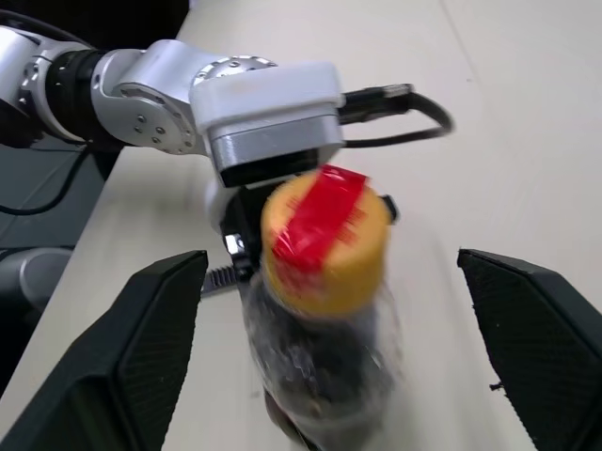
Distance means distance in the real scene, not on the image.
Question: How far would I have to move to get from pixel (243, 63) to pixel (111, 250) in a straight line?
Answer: around 20.1 centimeters

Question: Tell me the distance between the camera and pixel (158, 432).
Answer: around 6.9 centimeters

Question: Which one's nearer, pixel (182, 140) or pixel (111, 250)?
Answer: pixel (182, 140)

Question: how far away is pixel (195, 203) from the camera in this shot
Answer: around 33.5 centimeters

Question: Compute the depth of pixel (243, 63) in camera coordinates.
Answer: around 20.2 centimeters

